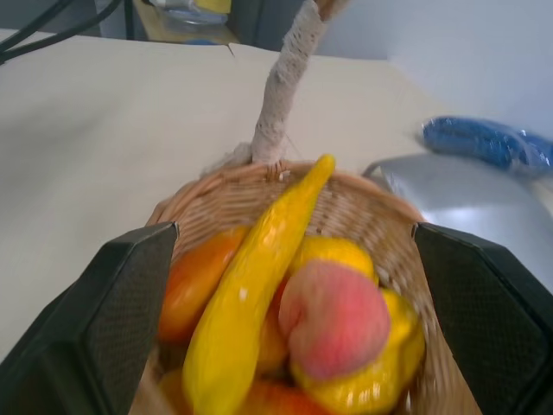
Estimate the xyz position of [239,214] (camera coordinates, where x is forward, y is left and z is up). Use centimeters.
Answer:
(24.0, 2.3, -0.5)

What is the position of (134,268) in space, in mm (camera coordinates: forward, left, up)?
(71, 29, -13)

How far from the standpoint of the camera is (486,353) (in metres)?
0.069

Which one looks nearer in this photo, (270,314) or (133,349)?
(133,349)

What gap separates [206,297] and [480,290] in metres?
0.149

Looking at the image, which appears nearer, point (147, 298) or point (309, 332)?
point (147, 298)

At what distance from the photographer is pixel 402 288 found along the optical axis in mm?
248

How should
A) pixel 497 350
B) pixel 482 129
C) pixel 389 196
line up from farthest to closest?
1. pixel 482 129
2. pixel 389 196
3. pixel 497 350

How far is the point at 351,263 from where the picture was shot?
9.45 inches

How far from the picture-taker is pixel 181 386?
15.8cm

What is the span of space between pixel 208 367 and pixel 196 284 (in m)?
0.049

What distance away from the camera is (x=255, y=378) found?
0.192 metres

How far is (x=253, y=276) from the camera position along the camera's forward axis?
0.192 m

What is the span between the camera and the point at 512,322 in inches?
2.45

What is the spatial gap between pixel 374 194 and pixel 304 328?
10.7cm

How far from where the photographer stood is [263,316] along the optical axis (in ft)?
0.630

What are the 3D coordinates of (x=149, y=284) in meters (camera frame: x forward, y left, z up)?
(0.079, 0.028, -0.018)

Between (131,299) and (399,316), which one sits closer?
(131,299)

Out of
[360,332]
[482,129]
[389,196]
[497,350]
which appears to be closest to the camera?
[497,350]

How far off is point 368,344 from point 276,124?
0.424 feet

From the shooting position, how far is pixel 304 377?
0.625 ft

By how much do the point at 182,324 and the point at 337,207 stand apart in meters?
0.134

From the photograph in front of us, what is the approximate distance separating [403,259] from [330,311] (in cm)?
10.2
